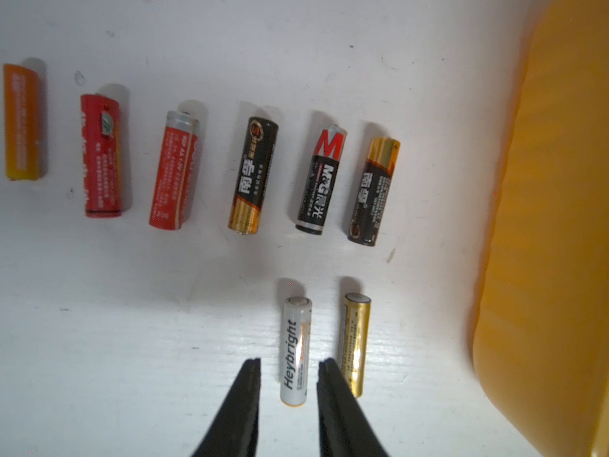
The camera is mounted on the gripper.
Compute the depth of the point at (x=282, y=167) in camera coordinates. Its depth is about 12.6 cm.
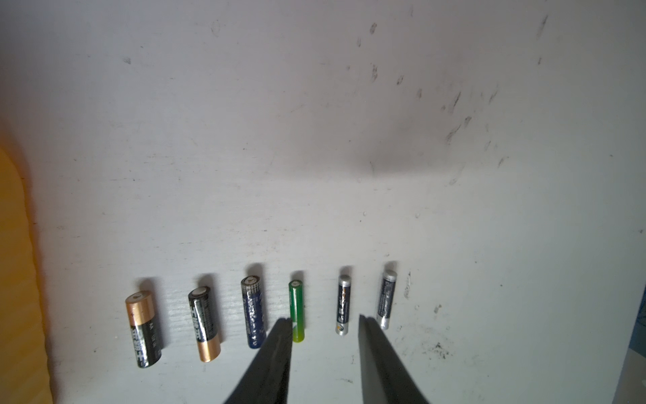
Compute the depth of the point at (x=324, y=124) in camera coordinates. Its depth is about 15.1 cm.
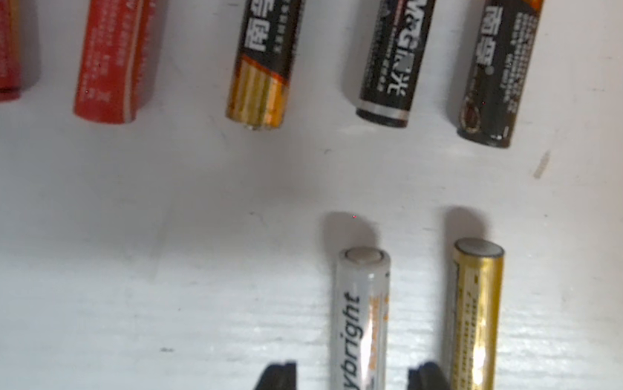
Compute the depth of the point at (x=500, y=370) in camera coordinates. Its depth is about 15.0 cm.
